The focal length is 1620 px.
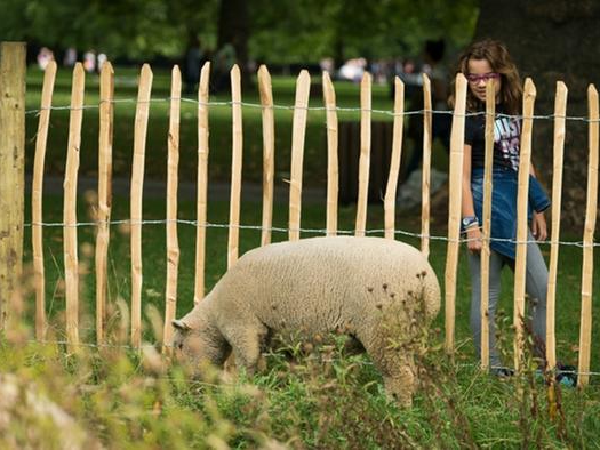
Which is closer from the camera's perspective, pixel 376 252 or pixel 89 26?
pixel 376 252

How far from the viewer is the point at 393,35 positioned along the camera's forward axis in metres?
73.2

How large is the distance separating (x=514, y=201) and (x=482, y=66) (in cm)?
68

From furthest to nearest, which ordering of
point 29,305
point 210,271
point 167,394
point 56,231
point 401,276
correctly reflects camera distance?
point 56,231 > point 210,271 > point 29,305 > point 401,276 > point 167,394

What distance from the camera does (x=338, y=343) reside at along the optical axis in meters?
6.38

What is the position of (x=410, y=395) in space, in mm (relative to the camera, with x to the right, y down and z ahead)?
(478, 736, 6963)

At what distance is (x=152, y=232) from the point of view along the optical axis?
46.7 ft

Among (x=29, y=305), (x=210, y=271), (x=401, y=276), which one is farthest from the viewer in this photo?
(x=210, y=271)

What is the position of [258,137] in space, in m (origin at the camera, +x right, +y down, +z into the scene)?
(-0.69, -1.46, 27.03)

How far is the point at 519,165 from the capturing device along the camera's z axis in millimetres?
7676

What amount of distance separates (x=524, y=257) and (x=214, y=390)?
164 centimetres

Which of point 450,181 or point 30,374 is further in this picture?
point 450,181

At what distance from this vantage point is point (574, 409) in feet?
22.7

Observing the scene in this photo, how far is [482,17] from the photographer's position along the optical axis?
15.3m

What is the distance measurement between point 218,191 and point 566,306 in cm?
787

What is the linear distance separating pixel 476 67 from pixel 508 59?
6.3 inches

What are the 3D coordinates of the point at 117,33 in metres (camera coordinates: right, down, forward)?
(-6.96, -7.29, 61.56)

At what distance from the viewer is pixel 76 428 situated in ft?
14.4

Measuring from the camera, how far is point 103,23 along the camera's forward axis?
53.4 metres

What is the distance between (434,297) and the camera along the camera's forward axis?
7.02 metres

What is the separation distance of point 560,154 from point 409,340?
1.82 m

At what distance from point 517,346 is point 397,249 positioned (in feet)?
2.29

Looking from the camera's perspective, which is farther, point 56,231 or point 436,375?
point 56,231
